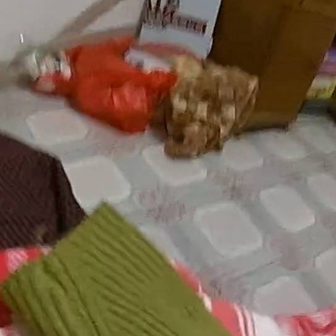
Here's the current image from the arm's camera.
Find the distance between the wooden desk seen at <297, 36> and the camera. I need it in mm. About 1192 mm
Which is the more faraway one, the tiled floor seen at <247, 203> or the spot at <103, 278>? The tiled floor seen at <247, 203>
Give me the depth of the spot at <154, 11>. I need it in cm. About 139.8 cm
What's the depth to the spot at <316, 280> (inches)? About 40.5 in
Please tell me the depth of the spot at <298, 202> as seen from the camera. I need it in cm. About 125.7 cm
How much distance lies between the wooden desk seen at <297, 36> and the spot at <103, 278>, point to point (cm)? About 126.5 cm
